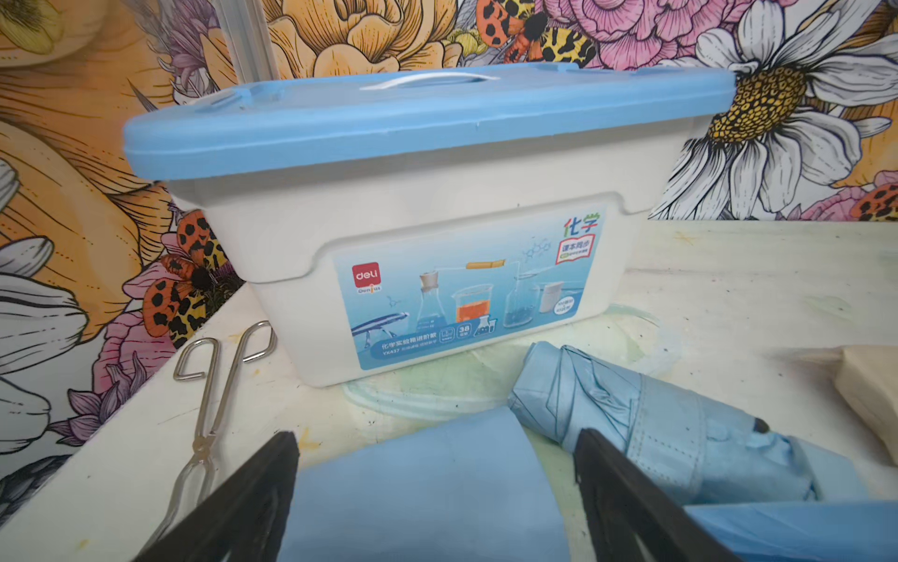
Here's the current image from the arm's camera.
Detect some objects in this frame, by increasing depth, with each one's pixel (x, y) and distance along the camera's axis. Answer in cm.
- folded blue cloth: [475, 487]; 14.3 cm
- rolled blue fabric: [697, 448]; 15.2 cm
- white plastic storage box: [378, 223]; 16.5 cm

